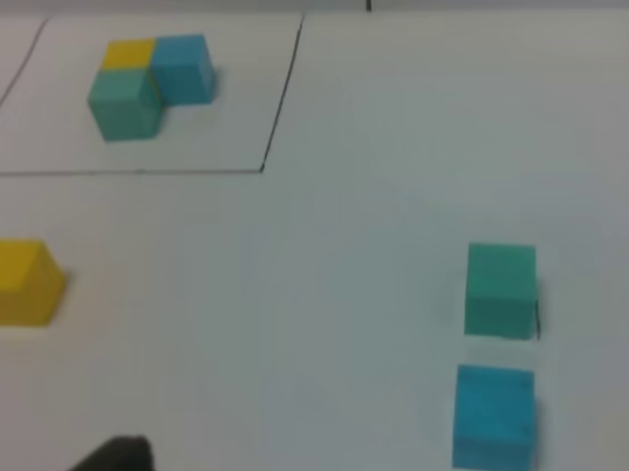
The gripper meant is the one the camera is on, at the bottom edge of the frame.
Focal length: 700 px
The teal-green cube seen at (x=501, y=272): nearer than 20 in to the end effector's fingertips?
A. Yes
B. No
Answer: A
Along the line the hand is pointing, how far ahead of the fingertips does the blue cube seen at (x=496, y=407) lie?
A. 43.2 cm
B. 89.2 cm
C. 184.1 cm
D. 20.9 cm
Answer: D
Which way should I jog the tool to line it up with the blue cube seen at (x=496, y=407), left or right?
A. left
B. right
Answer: B
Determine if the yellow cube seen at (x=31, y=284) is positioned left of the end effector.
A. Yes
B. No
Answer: A
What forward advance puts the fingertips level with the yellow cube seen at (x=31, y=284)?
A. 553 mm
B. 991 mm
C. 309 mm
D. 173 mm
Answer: C
